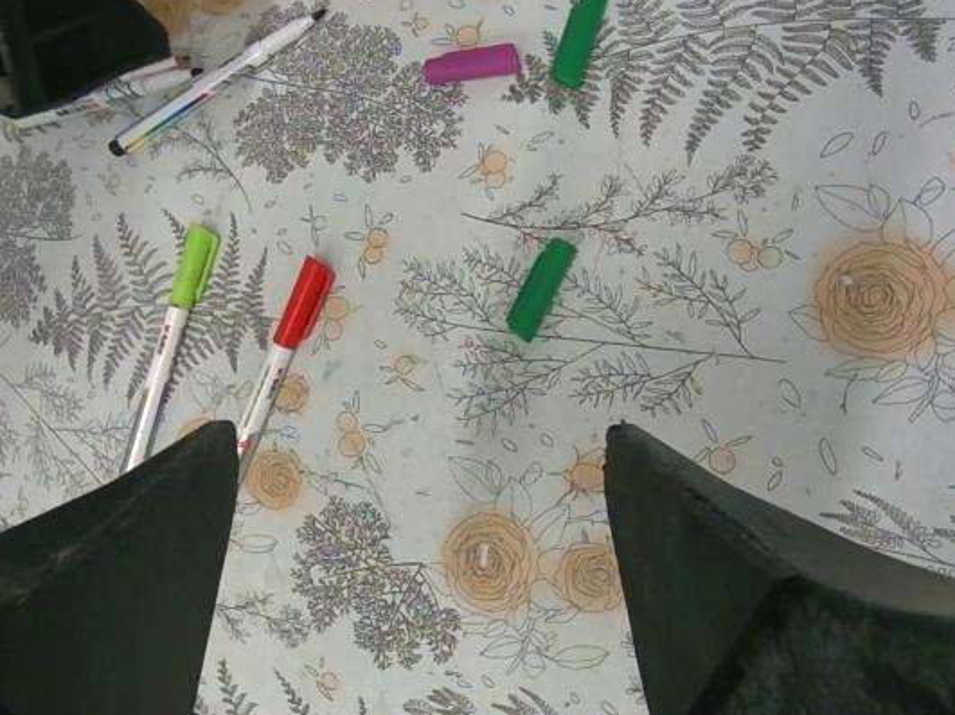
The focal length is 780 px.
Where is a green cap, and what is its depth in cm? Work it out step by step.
Pixel: (553, 266)
Endpoints: (517, 335), (564, 242)
Span in the image = sqrt((564 - 517)**2 + (335 - 242)**2) = 104 px
True span ~ 4.1 cm
Distance from the camera = focal length * true span / span in the image = 780 * 4.1 / 104 = 30.7 cm
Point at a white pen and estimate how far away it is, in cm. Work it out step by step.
Pixel: (133, 137)
Endpoints: (112, 151), (323, 9)
Span in the image = sqrt((323 - 112)**2 + (151 - 9)**2) = 254 px
True span ~ 13.1 cm
Distance from the camera = focal length * true span / span in the image = 780 * 13.1 / 254 = 40.2 cm
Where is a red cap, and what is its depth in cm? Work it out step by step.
Pixel: (313, 284)
Endpoints: (287, 347), (322, 264)
Span in the image = sqrt((322 - 287)**2 + (347 - 264)**2) = 90 px
True span ~ 4.0 cm
Distance from the camera = focal length * true span / span in the image = 780 * 4.0 / 90 = 34.7 cm
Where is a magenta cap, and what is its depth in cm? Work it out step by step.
Pixel: (482, 61)
Endpoints: (424, 70), (519, 57)
Span in the image = sqrt((519 - 424)**2 + (70 - 57)**2) = 96 px
True span ~ 4.1 cm
Distance from the camera = focal length * true span / span in the image = 780 * 4.1 / 96 = 33.3 cm
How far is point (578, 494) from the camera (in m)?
0.302
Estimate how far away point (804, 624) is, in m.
0.071
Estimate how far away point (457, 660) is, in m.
0.314
